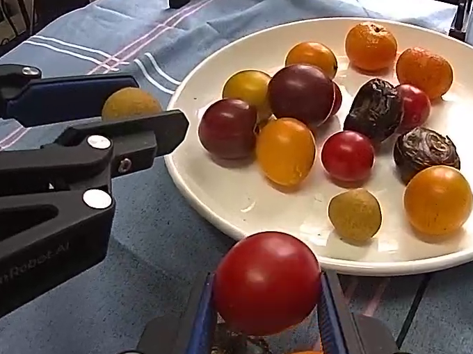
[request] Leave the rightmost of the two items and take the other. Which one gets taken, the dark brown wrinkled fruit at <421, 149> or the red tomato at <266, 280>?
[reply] The red tomato.
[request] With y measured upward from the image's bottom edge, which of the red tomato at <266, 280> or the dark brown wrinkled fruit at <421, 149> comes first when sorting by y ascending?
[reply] The red tomato.
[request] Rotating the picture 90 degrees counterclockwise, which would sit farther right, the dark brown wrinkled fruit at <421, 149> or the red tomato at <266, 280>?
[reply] The red tomato.
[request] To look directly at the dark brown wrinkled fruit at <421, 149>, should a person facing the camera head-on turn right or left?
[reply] Left.
